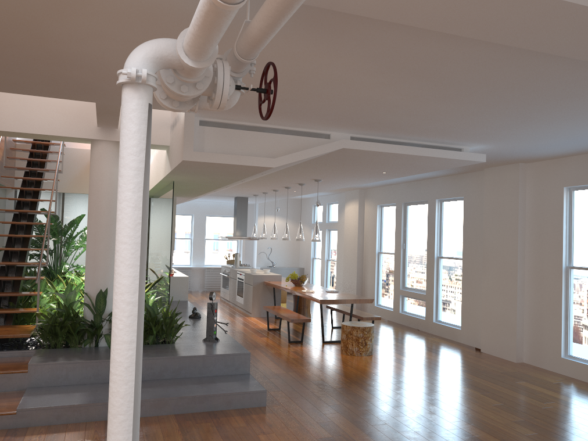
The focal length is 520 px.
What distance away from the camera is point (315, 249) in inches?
562

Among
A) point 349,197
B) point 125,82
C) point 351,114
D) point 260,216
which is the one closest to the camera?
point 125,82

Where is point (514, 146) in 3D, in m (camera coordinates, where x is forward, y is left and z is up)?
(5.83, -2.50, 0.84)

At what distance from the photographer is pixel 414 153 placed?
557 centimetres

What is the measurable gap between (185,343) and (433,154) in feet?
11.3

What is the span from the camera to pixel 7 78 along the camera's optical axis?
3.82m

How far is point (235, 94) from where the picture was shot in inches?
99.5

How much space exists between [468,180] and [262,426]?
545 centimetres

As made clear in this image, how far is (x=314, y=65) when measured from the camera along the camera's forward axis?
332cm

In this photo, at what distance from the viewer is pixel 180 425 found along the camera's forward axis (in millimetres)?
4293

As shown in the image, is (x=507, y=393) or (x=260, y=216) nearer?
(x=507, y=393)

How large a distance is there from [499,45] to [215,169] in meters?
3.14

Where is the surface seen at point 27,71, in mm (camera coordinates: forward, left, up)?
(3648, 1884, 1052)

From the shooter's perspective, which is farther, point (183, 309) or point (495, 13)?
point (183, 309)

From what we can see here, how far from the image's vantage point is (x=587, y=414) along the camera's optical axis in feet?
16.0

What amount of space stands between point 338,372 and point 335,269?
6.80m

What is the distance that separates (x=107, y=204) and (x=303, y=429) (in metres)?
3.10

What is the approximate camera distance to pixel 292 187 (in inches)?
378

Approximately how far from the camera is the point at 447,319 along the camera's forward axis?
8.68 meters

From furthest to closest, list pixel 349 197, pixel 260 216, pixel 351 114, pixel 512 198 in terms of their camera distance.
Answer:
pixel 260 216 > pixel 349 197 > pixel 512 198 > pixel 351 114

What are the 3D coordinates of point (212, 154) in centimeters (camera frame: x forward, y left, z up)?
(481, 76, 62)

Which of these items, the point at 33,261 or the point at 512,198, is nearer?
the point at 512,198

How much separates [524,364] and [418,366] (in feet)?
5.05
